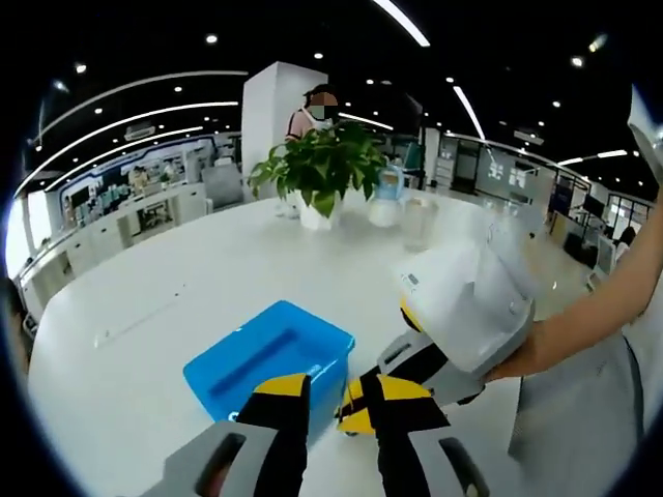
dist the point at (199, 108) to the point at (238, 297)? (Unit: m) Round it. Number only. 5.36
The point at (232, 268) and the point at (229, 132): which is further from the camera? point at (229, 132)
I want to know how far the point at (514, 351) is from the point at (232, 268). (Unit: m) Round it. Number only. 0.52
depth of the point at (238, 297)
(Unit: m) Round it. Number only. 0.37
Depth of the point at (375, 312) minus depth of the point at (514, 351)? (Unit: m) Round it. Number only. 0.26
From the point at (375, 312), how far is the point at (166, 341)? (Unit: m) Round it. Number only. 0.36
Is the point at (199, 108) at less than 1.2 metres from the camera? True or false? false
